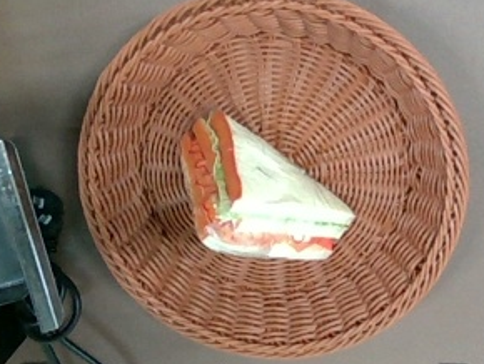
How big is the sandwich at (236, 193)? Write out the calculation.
Real size ≈ 13.7 cm
Edge pixels: (181, 150), (319, 258)
Apparent size = √((319 - 181)² + (258 - 150)²) = 175 px
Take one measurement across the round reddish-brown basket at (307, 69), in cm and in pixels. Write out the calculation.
Real size ≈ 29.0 cm
Edge pixels: (80, 171), (468, 171)
Apparent size = 468 - 80 = 388 px
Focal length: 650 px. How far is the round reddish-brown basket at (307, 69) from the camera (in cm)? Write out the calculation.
Distance from the camera = focal length × real size / apparent size = 650 × 29.0 / 388 = 48.6 cm
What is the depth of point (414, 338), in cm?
57.7
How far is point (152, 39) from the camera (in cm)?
46.1
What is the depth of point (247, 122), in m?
0.514
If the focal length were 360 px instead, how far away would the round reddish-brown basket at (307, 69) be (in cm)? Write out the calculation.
Distance from the camera = focal length × real size / apparent size = 360 × 29.0 / 388 = 26.9 cm
